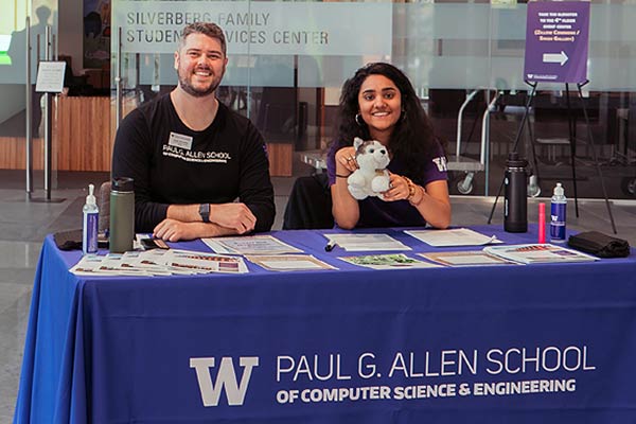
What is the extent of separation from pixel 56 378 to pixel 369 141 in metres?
1.24

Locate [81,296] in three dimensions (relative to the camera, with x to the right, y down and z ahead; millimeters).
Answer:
(-527, 187, 2510)

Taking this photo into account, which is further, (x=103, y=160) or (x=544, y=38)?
(x=103, y=160)

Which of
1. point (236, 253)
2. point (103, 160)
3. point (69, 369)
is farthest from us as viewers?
point (103, 160)

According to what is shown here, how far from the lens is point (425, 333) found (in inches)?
109

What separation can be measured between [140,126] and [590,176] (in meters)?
6.71

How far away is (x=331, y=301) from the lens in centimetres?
270

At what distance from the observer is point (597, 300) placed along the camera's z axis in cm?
286

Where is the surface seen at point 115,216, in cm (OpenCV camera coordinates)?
(-52, 1, 291)

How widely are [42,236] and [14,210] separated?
1305mm

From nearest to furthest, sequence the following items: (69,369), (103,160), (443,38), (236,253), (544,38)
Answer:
1. (69,369)
2. (236,253)
3. (544,38)
4. (443,38)
5. (103,160)

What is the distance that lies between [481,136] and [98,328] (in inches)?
281

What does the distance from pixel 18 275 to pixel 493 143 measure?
4.67 m

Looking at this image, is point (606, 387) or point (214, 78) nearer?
point (606, 387)

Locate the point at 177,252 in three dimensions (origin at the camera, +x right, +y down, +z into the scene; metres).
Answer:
(-0.37, 0.11, 2.94)

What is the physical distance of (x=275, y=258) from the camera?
9.54ft

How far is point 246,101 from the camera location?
949 cm

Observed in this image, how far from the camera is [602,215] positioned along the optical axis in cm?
860

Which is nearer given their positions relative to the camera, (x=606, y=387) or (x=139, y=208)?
(x=606, y=387)

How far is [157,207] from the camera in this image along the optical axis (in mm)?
3447

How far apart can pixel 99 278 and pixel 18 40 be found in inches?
288

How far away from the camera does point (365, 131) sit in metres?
3.67

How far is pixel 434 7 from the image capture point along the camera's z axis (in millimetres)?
9242
